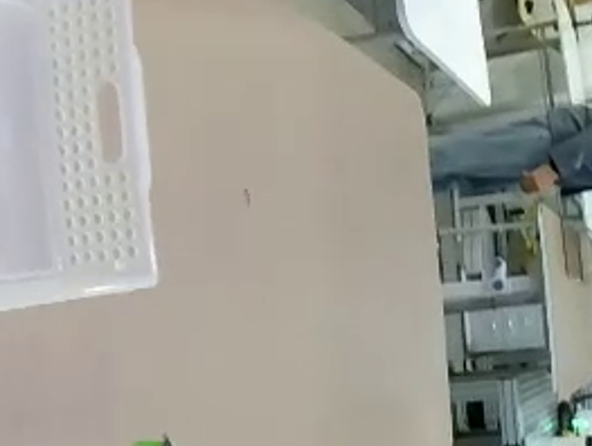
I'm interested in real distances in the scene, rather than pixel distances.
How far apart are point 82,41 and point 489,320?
10.136ft

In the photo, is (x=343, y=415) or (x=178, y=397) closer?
(x=178, y=397)

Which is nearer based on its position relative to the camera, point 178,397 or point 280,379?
point 178,397

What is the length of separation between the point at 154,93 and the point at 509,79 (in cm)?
433.7

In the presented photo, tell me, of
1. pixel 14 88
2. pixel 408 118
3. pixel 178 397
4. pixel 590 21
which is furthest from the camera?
pixel 590 21

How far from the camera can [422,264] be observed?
1142 mm

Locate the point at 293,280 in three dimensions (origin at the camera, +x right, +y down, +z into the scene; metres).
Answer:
(-0.003, 0.057, 0.803)

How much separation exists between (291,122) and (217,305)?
0.243 meters

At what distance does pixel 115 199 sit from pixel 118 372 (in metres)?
0.132

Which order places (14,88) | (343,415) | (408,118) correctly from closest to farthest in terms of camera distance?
(14,88) < (343,415) < (408,118)

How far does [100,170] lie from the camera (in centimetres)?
51.2

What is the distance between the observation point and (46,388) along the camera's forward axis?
49.8 centimetres

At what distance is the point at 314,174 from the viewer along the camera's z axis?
2.858 ft

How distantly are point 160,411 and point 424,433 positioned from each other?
1.850 feet

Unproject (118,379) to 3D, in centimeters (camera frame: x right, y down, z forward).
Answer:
(-12.7, 11.0, 56.1)

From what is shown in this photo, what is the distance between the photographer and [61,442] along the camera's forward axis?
1.644 feet

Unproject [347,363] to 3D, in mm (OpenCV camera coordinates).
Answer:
(56, 155, 889)

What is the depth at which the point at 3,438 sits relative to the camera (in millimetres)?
459

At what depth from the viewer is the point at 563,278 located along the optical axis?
284.0 centimetres

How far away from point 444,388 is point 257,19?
0.619 metres

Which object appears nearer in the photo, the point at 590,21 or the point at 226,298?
the point at 226,298

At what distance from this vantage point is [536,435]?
280.9 cm

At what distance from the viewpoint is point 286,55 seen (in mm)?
847
